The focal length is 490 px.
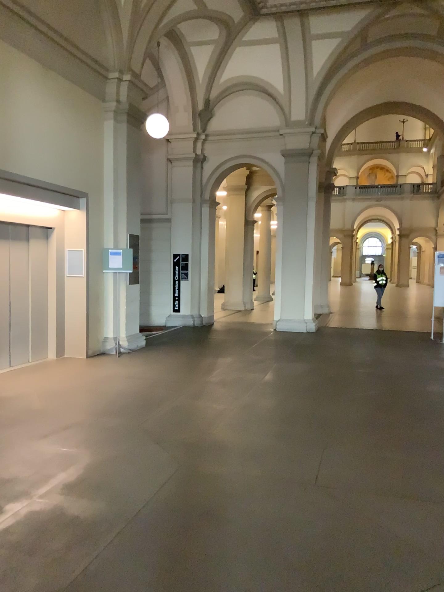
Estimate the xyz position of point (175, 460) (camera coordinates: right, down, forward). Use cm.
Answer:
(-35, 134, 384)

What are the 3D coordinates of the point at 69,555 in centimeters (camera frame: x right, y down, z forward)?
(-80, 141, 260)

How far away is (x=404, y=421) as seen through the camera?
15.8 feet

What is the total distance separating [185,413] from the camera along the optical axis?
16.2 ft

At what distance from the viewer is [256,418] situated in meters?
4.85

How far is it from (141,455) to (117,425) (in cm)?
71

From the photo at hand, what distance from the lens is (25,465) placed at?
3688 millimetres

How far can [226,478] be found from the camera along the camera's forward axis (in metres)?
3.54

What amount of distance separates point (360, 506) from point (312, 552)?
66cm

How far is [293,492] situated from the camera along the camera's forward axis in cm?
335

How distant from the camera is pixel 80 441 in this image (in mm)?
4152

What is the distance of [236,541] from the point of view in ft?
9.07

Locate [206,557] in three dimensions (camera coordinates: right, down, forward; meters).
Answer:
(-0.08, 1.43, 2.62)

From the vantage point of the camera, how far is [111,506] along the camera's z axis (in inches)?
123
